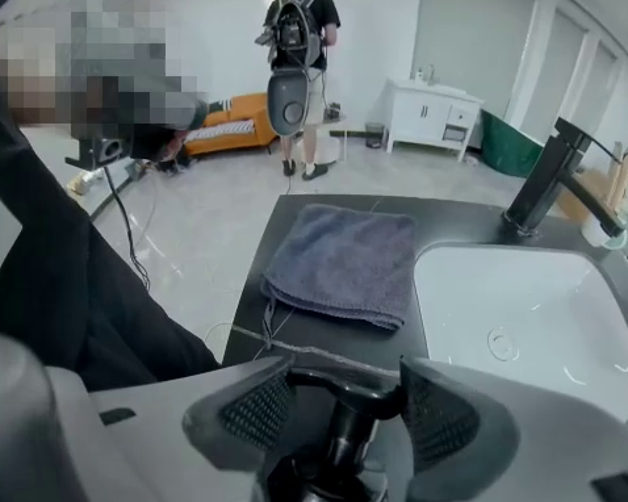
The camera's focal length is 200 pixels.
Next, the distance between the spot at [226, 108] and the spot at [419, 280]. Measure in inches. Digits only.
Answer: 122.5
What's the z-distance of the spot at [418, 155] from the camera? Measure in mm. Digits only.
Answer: 2011
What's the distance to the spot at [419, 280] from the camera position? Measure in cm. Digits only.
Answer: 21.8
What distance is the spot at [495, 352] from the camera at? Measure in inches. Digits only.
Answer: 8.9
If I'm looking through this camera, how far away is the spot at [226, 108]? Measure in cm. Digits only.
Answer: 228.2
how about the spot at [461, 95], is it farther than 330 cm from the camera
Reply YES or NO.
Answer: NO
